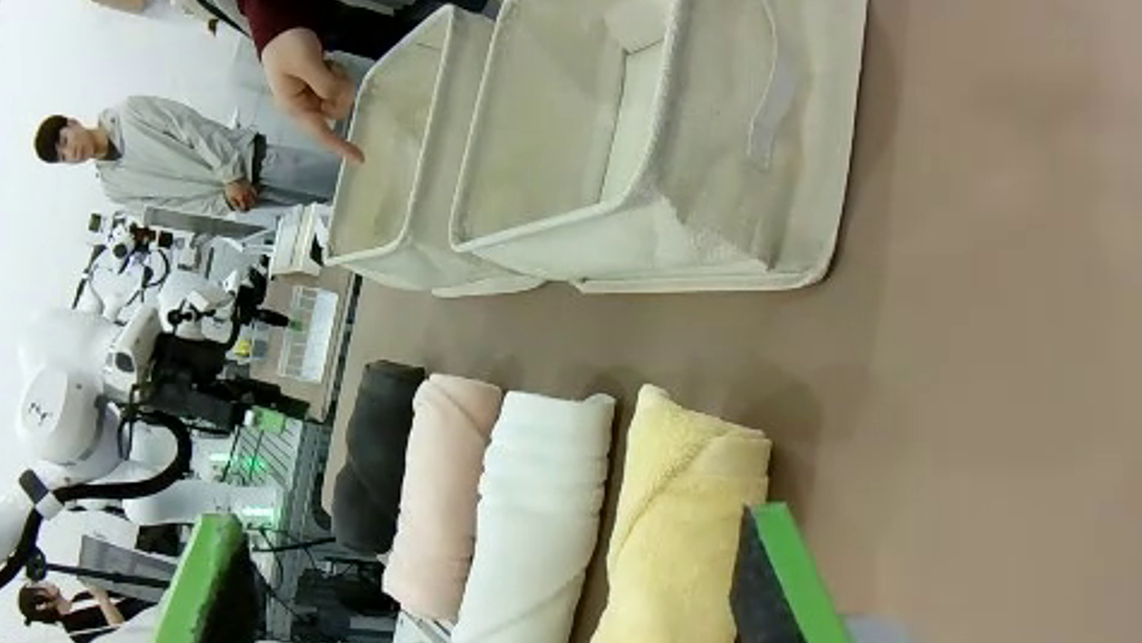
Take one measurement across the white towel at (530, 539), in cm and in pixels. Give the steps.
Actual size ≈ 7.8 cm
Edge pixels: (479, 530), (592, 551)
Size in the image = √((592 - 479)² + (551 - 530)²) = 115 px
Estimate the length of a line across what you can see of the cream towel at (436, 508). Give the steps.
Actual size ≈ 21.5 cm
Edge pixels: (417, 615), (461, 377)
Size in the image = √((461 - 417)² + (615 - 377)²) = 242 px
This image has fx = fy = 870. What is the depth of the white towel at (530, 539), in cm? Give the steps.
Distance from the camera = focal length × actual size / size in the image = 870 × 7.8 / 115 = 59.0 cm
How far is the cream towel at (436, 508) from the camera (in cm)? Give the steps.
Distance from the camera = focal length × actual size / size in the image = 870 × 21.5 / 242 = 77.3 cm
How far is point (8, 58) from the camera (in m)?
4.475
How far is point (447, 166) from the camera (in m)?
0.695
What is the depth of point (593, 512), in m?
0.577
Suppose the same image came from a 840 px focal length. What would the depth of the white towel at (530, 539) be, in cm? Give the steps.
Distance from the camera = focal length × actual size / size in the image = 840 × 7.8 / 115 = 57.0 cm
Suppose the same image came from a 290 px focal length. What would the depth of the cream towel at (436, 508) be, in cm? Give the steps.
Distance from the camera = focal length × actual size / size in the image = 290 × 21.5 / 242 = 25.8 cm
